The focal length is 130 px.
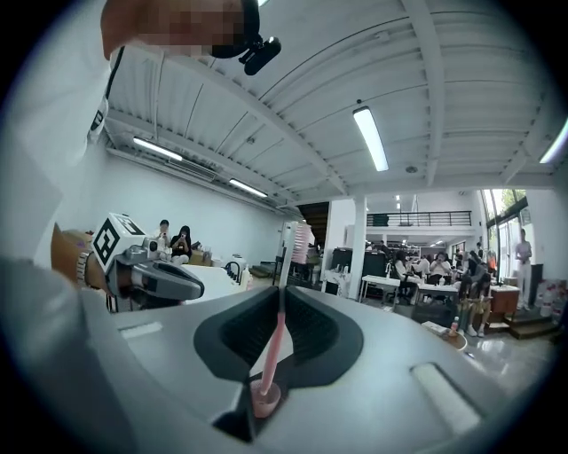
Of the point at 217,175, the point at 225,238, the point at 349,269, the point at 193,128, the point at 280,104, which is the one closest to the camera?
the point at 280,104

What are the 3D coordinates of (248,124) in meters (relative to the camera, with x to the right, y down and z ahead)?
(-0.550, -1.558, 1.806)

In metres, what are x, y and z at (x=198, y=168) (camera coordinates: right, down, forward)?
(-2.263, -1.460, 3.059)

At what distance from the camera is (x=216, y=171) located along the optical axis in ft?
11.365

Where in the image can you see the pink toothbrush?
[274, 350]

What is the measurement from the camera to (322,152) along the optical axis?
2.203m

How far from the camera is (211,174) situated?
3330mm

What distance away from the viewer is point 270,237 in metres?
5.635

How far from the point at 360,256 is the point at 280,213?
3.483 m

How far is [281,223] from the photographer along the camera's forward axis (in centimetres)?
599.8

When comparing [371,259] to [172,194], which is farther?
[172,194]

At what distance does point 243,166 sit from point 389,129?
3.028 meters

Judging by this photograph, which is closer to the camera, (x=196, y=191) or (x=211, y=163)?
(x=211, y=163)

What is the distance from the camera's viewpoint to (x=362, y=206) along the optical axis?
2.908 metres

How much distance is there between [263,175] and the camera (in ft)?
11.269

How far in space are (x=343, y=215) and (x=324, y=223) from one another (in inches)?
28.27

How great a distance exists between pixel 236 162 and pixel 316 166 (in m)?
1.894

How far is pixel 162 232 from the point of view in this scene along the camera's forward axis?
220.8cm
